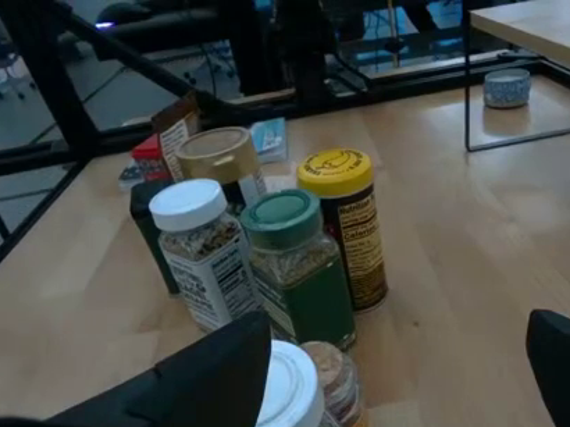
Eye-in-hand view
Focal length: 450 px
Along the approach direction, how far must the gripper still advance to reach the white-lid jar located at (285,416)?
1.4cm
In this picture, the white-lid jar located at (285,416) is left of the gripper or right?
left
